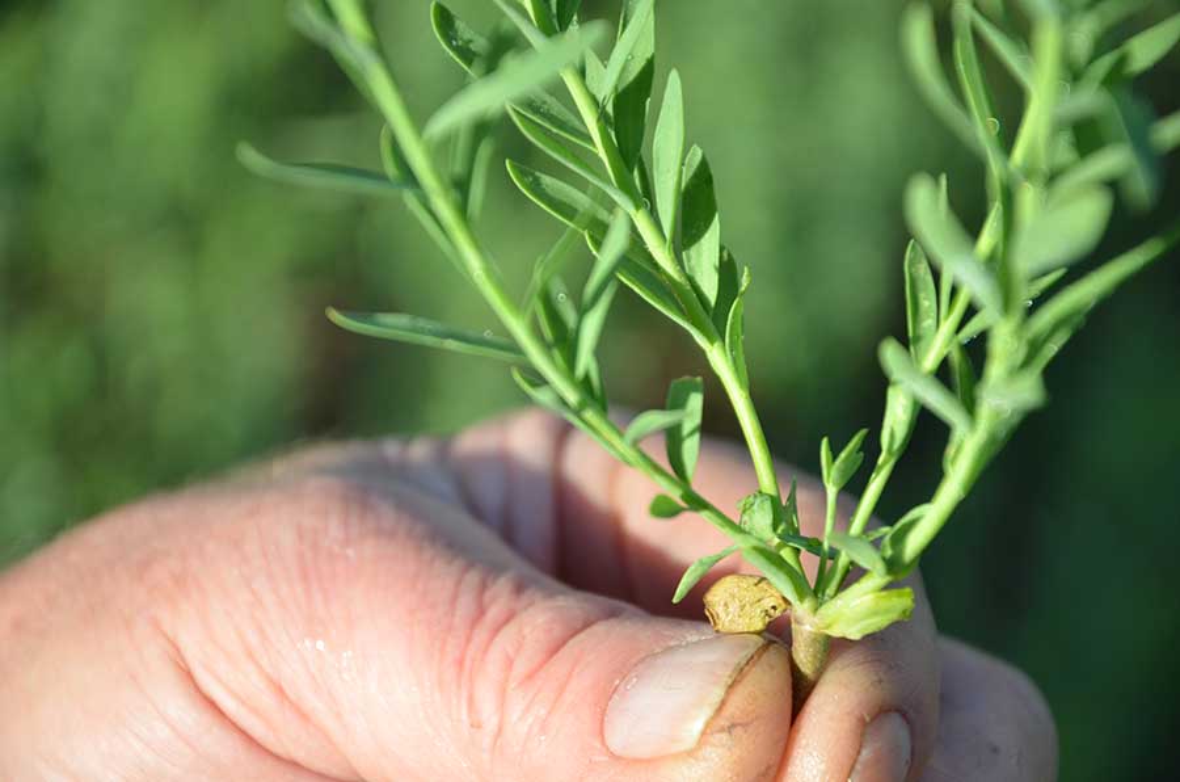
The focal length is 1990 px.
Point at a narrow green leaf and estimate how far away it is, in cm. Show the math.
Pixel: (428, 335)
Edge pixels: (328, 314), (522, 353)
Size in the image = sqrt((522 - 328)**2 + (353 - 314)**2) = 198 px
Actual size ~ 1.6 cm
Distance from the camera = focal length * actual size / size in the image = 1990 * 1.6 / 198 = 16.1 cm
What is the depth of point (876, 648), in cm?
23.9
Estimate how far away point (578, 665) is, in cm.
24.6
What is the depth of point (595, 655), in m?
0.246
